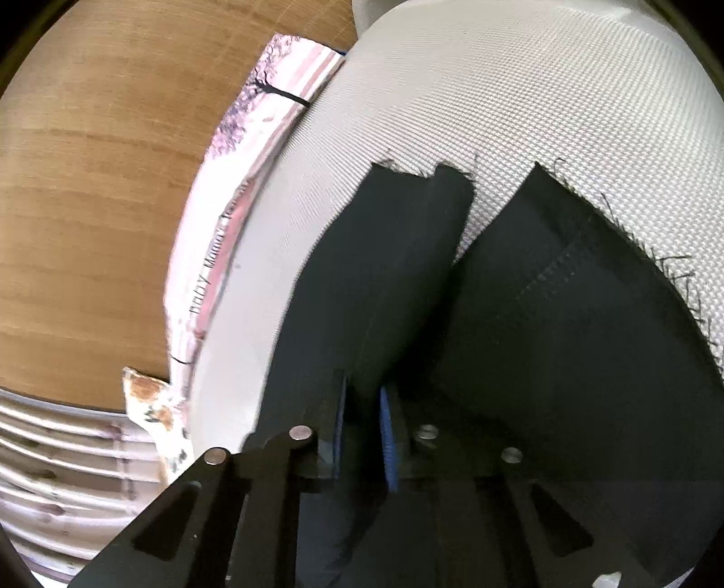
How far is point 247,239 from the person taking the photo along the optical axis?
0.370 meters

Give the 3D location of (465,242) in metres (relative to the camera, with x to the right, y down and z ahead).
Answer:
(0.047, -0.028, 0.116)

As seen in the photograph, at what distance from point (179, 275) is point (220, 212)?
6.17 inches

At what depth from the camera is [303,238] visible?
0.752ft

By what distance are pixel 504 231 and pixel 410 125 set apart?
0.100 m

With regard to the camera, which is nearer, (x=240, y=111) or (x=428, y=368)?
(x=428, y=368)

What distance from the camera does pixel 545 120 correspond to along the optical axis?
3.13 inches

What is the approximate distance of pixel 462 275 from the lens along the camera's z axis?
11.2 centimetres

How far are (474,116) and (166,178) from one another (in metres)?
0.541

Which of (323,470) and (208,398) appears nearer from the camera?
(323,470)

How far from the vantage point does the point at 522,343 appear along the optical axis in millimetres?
94

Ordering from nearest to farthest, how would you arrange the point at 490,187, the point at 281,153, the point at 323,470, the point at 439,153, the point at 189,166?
1. the point at 323,470
2. the point at 490,187
3. the point at 439,153
4. the point at 281,153
5. the point at 189,166

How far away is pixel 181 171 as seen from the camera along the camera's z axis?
0.405 meters

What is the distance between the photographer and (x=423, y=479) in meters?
0.063

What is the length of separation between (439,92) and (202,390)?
61.5 cm

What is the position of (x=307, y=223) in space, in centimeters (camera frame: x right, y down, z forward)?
(-4.5, -7.0, 22.9)

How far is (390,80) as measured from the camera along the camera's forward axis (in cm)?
17.5
